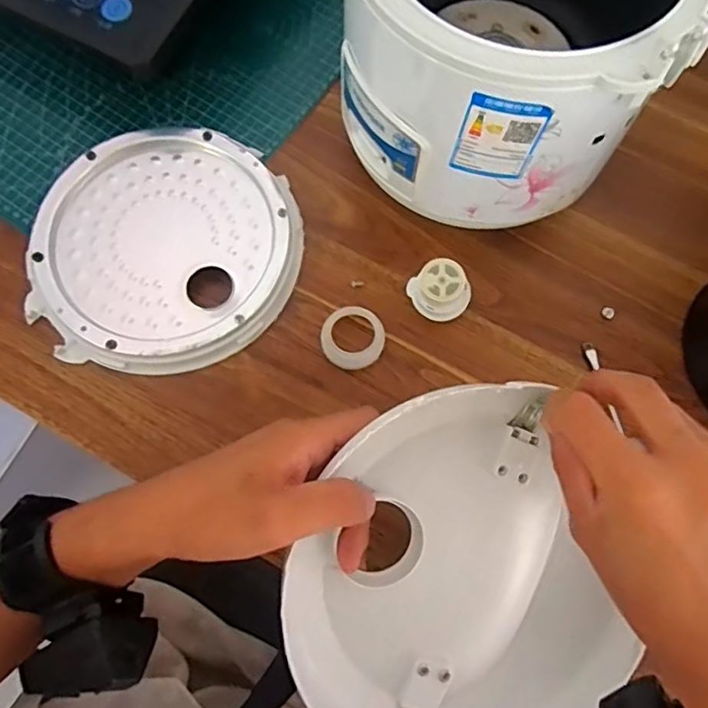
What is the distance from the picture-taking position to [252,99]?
1.630 ft

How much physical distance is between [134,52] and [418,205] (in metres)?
0.235

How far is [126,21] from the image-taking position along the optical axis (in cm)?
44.0

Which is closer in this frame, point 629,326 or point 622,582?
point 622,582

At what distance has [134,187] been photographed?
17.82 inches

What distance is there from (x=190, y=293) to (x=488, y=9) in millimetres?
304

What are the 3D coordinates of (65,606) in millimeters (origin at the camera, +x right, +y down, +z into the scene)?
(-141, 124, 290)

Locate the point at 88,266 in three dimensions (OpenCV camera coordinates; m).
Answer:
(-0.196, -0.065, 0.437)

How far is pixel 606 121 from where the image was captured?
32.8 cm

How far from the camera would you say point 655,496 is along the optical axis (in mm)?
217

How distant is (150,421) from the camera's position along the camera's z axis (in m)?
0.418

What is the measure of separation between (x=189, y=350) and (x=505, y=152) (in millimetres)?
246

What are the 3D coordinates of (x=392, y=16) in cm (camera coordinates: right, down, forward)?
(2.0, -17.4, 30.0)

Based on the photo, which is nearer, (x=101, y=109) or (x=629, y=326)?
(x=629, y=326)

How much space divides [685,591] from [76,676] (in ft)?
0.922

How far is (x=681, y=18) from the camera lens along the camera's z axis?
0.298m

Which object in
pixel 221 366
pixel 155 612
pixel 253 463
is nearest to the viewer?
pixel 253 463

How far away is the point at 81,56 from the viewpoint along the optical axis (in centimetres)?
50.0

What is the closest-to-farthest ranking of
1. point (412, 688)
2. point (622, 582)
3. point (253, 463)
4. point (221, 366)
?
point (622, 582) < point (253, 463) < point (412, 688) < point (221, 366)

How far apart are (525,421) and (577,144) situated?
0.168 meters

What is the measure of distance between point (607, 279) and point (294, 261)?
243mm

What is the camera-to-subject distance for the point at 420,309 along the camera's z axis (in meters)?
0.424

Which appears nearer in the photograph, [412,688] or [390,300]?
[412,688]
